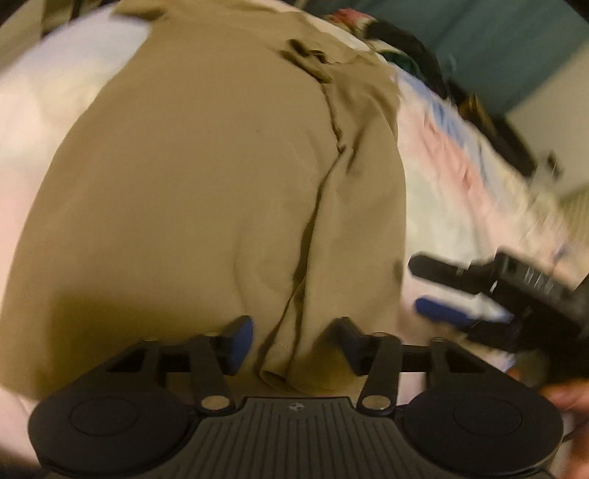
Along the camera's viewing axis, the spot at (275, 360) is 5.9 in out.
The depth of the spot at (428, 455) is 1.6 in.
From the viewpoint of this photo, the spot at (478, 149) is 22.5 in away.
